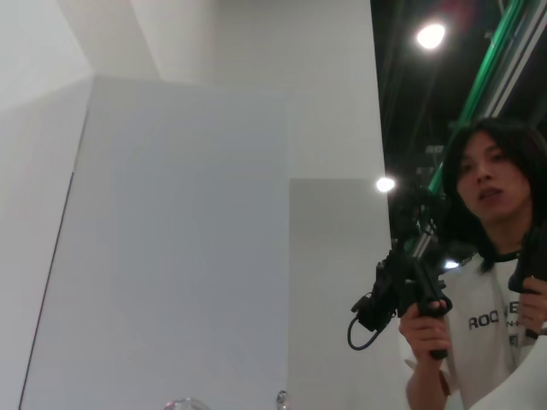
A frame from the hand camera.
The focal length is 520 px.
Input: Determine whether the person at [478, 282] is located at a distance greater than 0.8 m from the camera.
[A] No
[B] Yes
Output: B
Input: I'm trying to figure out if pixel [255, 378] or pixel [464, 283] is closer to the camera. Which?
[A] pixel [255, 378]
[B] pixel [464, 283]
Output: A
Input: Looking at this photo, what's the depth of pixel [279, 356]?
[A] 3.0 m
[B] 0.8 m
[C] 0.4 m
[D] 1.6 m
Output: B
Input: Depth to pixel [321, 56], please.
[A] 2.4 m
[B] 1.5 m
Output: A
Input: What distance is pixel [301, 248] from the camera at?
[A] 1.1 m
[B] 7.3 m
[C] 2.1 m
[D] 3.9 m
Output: C
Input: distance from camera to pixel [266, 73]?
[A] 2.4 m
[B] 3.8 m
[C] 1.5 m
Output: A
